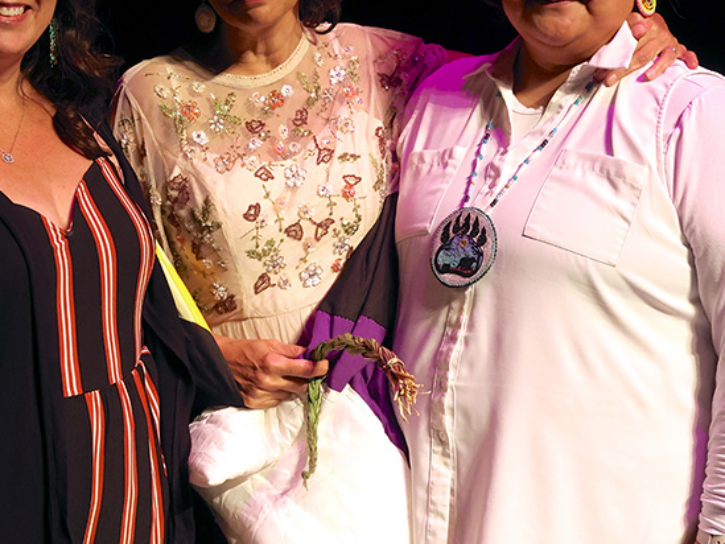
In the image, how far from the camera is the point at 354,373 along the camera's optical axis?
177cm

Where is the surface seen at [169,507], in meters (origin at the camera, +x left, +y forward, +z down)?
(0.27, 1.72, 0.33)

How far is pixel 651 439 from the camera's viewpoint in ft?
5.38

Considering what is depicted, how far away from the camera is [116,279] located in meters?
1.61

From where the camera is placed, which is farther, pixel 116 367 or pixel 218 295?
pixel 218 295

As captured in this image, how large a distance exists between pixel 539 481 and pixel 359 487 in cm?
24

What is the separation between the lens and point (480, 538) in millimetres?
1669

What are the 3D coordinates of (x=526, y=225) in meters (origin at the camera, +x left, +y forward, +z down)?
(-0.21, 1.62, -0.06)

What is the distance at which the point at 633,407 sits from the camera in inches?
64.2

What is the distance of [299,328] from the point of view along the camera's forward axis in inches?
73.9

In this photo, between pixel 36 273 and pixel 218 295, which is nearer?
pixel 36 273

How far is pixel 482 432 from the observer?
1.68 metres

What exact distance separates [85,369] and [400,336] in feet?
1.53

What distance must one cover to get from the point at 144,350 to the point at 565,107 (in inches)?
26.1

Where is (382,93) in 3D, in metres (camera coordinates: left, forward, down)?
(-0.03, 1.97, -0.28)

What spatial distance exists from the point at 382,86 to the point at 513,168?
1.22 feet

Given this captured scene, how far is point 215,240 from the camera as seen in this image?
73.0 inches

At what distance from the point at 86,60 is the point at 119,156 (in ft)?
0.49

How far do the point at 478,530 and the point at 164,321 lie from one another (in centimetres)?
51

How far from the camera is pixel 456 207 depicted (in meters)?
1.71

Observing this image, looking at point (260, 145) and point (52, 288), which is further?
point (260, 145)
